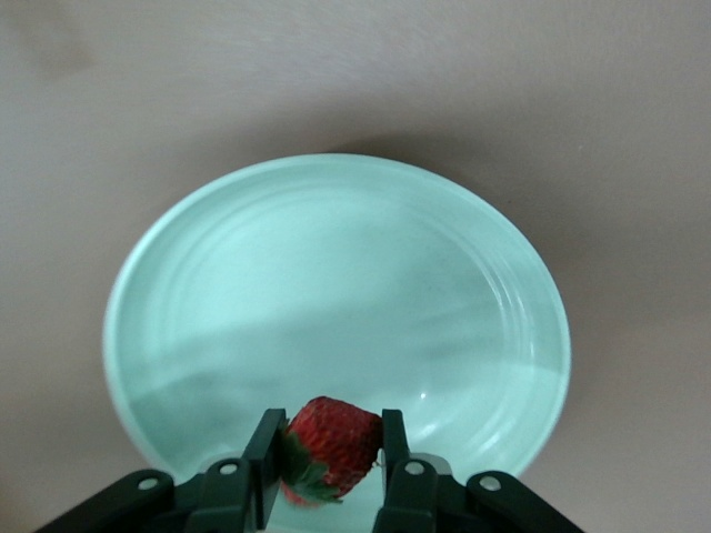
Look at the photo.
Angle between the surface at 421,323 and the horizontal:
2 deg
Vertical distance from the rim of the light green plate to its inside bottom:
2.4 cm
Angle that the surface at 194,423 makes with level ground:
37 deg
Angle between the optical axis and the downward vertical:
22 deg
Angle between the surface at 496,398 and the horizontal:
31 deg
